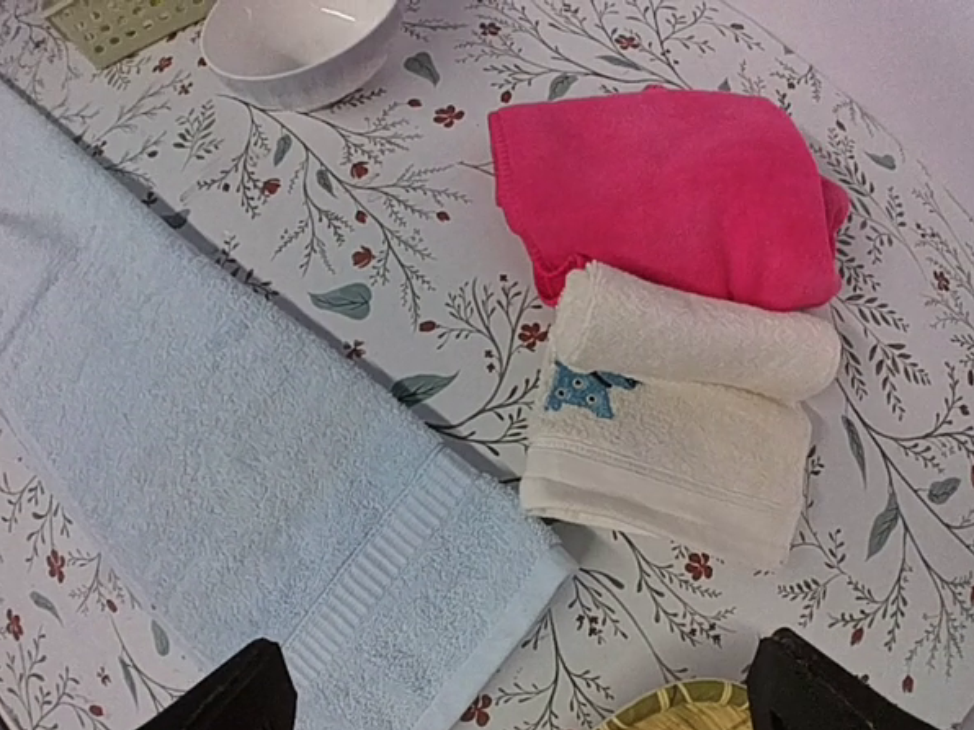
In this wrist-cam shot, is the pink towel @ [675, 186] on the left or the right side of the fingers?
Pretty sure it's right.

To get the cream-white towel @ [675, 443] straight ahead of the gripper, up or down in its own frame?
It's down.

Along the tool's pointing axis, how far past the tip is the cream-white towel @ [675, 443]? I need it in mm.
144 mm along the approach axis.

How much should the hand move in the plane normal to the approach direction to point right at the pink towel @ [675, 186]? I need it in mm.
It's 72 mm to the right and 70 mm up in the gripper's frame.

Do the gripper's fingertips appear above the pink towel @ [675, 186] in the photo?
No.

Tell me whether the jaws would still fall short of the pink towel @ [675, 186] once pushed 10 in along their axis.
no

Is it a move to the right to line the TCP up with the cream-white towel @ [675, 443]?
yes

